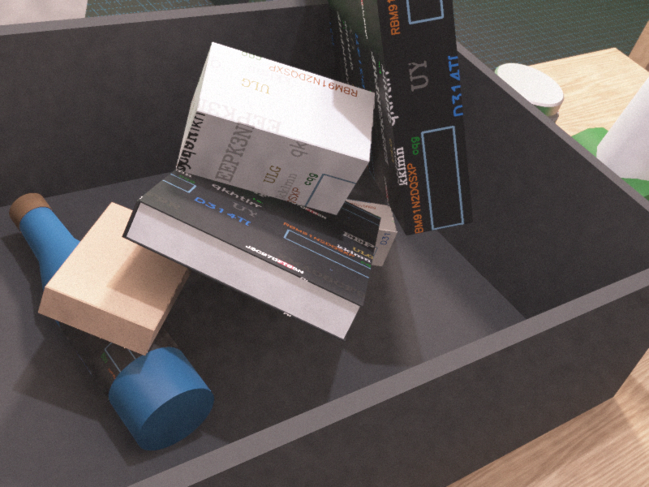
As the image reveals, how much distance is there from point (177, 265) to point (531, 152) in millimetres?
340

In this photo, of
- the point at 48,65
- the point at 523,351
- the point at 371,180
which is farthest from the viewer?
the point at 371,180

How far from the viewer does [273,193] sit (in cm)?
75.3

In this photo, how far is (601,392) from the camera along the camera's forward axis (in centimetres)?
85.2

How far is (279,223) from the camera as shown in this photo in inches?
28.70

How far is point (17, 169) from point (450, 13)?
0.375 m

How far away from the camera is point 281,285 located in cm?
65.2

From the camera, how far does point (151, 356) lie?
2.242 ft

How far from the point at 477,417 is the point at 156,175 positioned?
15.61 inches

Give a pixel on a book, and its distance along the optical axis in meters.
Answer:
(262, 246), 0.668 meters

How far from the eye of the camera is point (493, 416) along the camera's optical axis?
711 millimetres

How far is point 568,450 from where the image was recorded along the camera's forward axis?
0.823m

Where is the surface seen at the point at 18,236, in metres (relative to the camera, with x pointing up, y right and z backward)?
(0.006, -0.248, -0.817)

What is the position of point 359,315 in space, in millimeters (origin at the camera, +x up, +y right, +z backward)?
(-62, 30, -867)

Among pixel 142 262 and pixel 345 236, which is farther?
pixel 345 236

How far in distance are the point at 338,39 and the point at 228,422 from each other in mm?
360

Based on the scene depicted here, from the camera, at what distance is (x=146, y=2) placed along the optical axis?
3.070m

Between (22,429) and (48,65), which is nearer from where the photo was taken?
(22,429)
